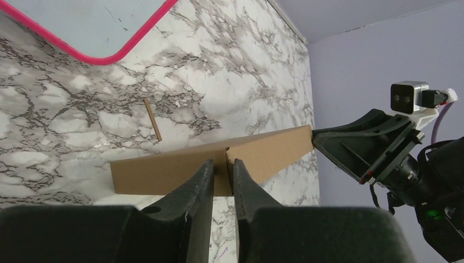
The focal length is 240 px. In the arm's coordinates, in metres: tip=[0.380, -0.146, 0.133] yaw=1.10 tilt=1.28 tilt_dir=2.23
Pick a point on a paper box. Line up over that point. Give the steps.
Paper box: pixel (152, 175)
Going straight down, the gripper lands at: (164, 166)
Gap right in the image ≈ -0.002 m
Gap up in the image ≈ -0.007 m
Image right, in the arm's axes = (cos(yaw), sin(yaw)) = (cos(1.10), sin(1.10)) = (0.454, 0.891)
Image up, in the arm's axes = (-sin(yaw), cos(yaw)) = (-0.891, 0.454)
Move = gap right × image right + gap up × image up = -0.002 × (0.454, 0.891) + (-0.007) × (-0.891, 0.454) = (0.005, -0.005) m
Target = tip + move = (0.380, -0.146) + (0.005, -0.005) = (0.385, -0.151) m
Length of the move = √(0.005² + (-0.005)²) = 0.007 m
Lined up before moving (within 0.02 m)? 0.007 < 0.02, so yes
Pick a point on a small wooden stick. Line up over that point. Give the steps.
Small wooden stick: pixel (145, 99)
Going straight down, the gripper lands at: (164, 166)
Gap right in the image ≈ 0.028 m (as if seen from straight overhead; perspective puts the point's pixel left of the landing spot)
Gap up in the image ≈ 0.074 m
Image right, in the arm's axes = (cos(yaw), sin(yaw)) = (cos(1.10), sin(1.10)) = (0.454, 0.891)
Image up, in the arm's axes = (-sin(yaw), cos(yaw)) = (-0.891, 0.454)
Move = gap right × image right + gap up × image up = 0.028 × (0.454, 0.891) + 0.074 × (-0.891, 0.454) = (-0.053, 0.059) m
Target = tip + move = (0.380, -0.146) + (-0.053, 0.059) = (0.327, -0.087) m
Length of the move = √((-0.053)² + 0.059²) = 0.079 m
Lined up before moving (within 0.02 m)? 0.079 ≥ 0.02, so no
